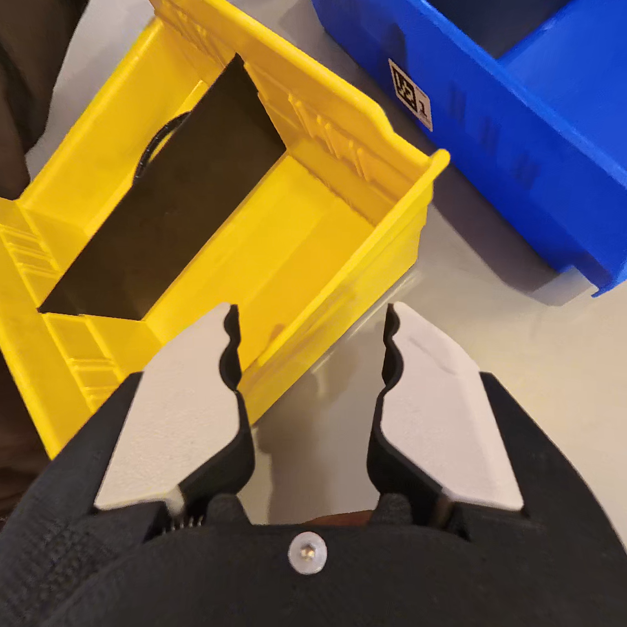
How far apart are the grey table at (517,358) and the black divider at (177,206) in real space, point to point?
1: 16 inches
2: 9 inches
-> 2
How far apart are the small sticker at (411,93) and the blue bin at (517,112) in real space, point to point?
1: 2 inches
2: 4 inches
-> 2
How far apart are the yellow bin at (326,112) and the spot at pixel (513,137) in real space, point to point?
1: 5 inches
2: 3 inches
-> 2
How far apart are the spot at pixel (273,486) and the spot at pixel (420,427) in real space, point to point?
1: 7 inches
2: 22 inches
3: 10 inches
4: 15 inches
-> 1
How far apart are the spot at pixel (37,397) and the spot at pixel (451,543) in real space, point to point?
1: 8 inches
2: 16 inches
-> 1
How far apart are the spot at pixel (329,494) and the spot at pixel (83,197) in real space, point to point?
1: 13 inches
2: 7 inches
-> 1
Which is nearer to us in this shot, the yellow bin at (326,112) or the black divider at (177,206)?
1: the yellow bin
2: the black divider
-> 1
